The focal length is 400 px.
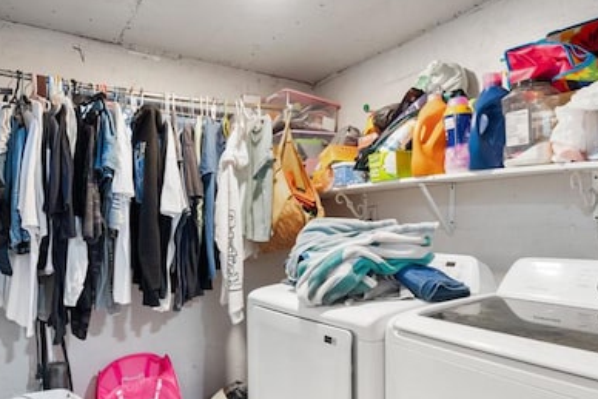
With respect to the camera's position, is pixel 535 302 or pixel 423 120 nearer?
pixel 535 302

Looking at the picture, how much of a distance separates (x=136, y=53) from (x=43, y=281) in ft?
4.37

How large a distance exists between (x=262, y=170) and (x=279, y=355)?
38.3 inches

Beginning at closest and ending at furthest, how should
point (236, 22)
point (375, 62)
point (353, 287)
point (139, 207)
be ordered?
1. point (353, 287)
2. point (139, 207)
3. point (236, 22)
4. point (375, 62)

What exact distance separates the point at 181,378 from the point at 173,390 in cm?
26

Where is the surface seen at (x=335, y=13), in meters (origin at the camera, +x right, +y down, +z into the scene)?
(0.16, -0.89, 2.03)

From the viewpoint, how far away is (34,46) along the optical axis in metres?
1.92

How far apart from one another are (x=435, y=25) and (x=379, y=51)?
38 cm

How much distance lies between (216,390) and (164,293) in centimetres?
93

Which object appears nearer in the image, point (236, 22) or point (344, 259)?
point (344, 259)

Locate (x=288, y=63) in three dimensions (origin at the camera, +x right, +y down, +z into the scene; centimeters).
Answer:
(-8, -85, 262)

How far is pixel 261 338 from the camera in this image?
1.54m

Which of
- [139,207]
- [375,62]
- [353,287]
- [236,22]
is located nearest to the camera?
[353,287]

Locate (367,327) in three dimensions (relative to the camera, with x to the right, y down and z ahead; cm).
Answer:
(19, 38, 117)

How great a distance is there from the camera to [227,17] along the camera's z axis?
6.56 ft

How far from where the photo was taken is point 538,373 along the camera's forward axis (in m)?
0.85

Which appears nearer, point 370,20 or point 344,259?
point 344,259

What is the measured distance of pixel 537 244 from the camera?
174 centimetres

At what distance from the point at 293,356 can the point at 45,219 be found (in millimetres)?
1089

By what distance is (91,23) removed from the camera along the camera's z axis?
1.95 meters

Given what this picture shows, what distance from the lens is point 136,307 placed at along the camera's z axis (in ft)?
6.85

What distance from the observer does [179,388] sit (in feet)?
7.03

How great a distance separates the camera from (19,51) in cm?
188
